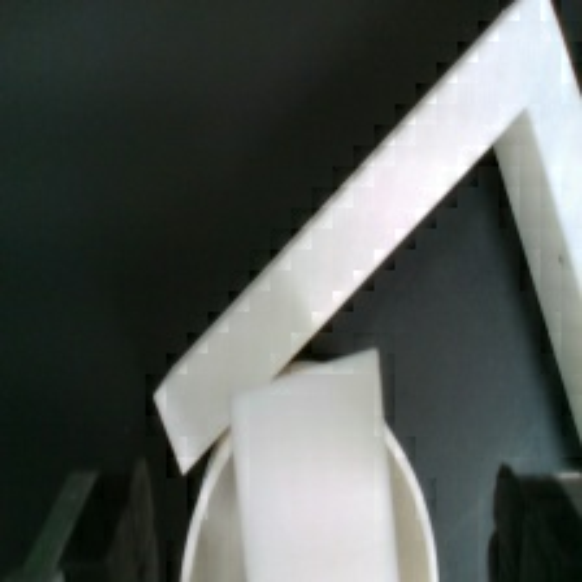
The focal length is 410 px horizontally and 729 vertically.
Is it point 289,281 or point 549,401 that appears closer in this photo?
point 289,281

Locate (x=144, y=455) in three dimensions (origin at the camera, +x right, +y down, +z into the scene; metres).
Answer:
(-0.066, 0.042, 0.181)

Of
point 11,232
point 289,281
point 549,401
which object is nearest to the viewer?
point 289,281

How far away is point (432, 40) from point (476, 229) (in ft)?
0.170

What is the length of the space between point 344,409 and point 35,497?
0.462 feet

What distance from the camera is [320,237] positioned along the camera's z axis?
0.151m

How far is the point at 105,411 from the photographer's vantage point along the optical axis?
0.587 feet

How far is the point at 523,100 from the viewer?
0.154 m

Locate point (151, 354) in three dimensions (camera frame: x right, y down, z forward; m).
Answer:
(-0.062, 0.017, 0.179)

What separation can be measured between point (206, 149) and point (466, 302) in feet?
0.403

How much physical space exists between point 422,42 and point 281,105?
0.208 ft

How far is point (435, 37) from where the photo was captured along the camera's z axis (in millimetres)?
181

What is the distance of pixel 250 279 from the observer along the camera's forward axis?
0.592 feet

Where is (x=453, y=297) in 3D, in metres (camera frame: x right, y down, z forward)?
(0.072, 0.003, 0.188)

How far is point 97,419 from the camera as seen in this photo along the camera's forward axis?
0.587ft

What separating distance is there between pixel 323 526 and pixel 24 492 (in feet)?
0.444

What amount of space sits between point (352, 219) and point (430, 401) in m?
0.071

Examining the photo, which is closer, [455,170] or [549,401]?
[455,170]

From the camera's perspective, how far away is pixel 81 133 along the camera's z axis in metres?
0.173

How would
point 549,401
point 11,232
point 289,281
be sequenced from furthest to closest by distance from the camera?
point 549,401 > point 11,232 > point 289,281

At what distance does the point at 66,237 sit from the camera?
17.4 centimetres

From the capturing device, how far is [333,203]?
0.151 metres

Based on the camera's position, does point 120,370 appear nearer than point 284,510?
No
